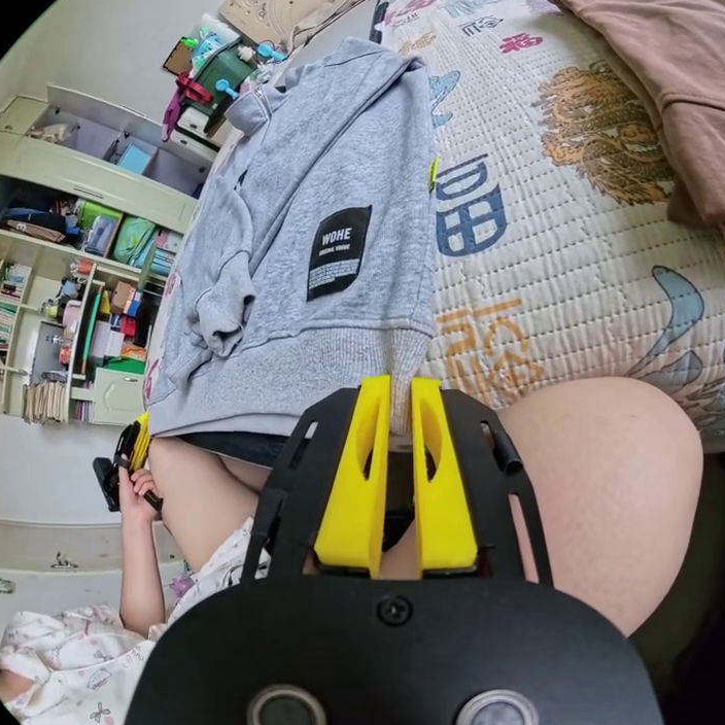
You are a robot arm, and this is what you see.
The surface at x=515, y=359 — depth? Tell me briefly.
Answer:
Approximately 156 mm.
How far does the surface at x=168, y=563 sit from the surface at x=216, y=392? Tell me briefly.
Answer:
2256 mm or so.
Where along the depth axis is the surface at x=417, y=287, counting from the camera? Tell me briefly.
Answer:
Maybe 170 mm.
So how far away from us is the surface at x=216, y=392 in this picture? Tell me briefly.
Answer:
About 324 mm from the camera.
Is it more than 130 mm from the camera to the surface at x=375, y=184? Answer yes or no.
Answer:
yes
